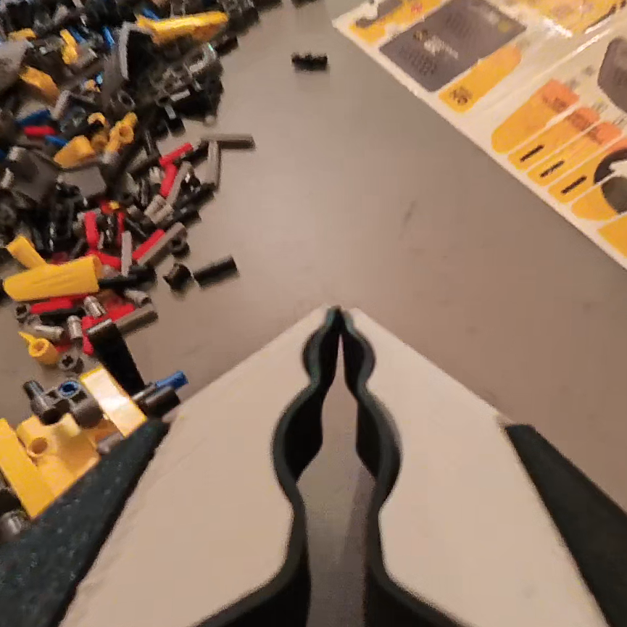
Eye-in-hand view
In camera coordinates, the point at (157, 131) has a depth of 0.276m.
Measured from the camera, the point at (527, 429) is 0.092m away.
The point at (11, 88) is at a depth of 0.321m.
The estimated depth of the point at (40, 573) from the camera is 0.070m.
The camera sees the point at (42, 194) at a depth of 0.264m.
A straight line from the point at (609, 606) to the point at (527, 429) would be 0.033m long.
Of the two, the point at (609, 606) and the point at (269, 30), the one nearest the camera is the point at (609, 606).
